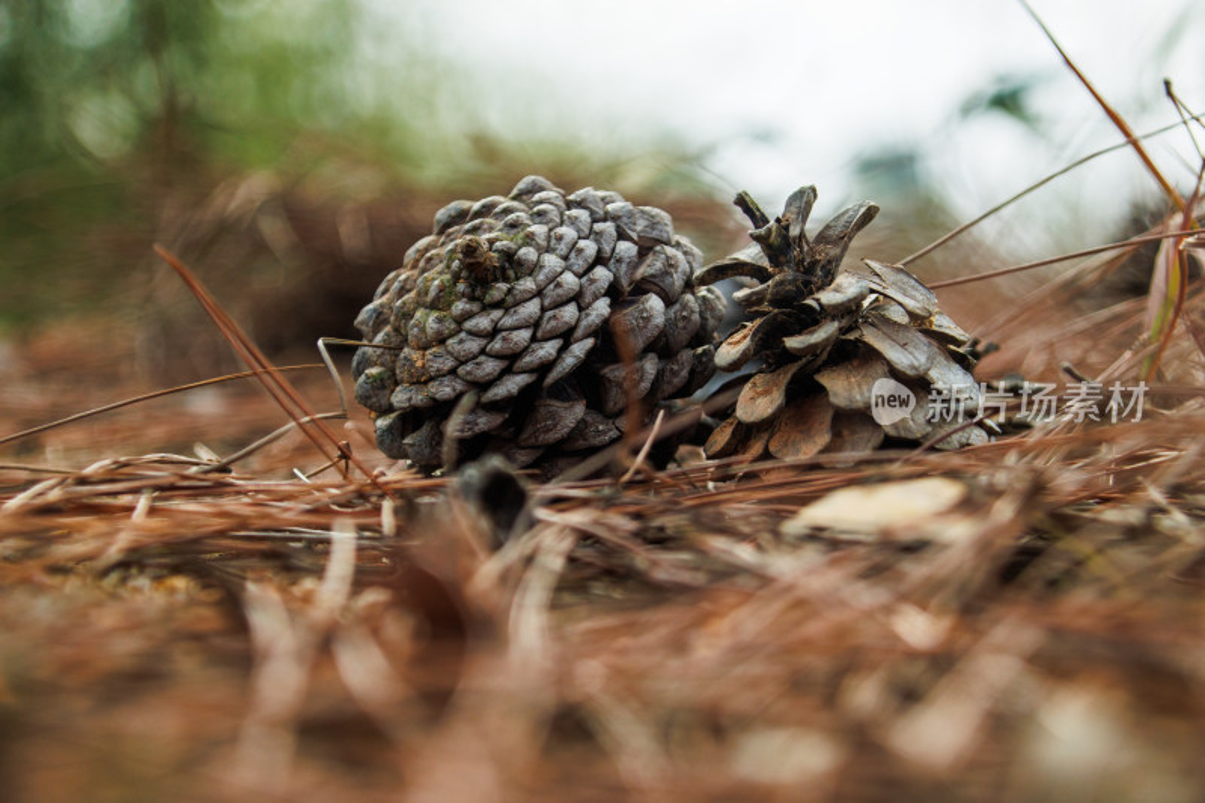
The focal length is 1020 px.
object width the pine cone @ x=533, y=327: 67 millimeters.
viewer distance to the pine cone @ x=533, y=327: 181 millimeters.
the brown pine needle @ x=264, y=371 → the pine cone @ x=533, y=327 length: 47 millimeters.
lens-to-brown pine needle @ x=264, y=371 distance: 173 millimeters.
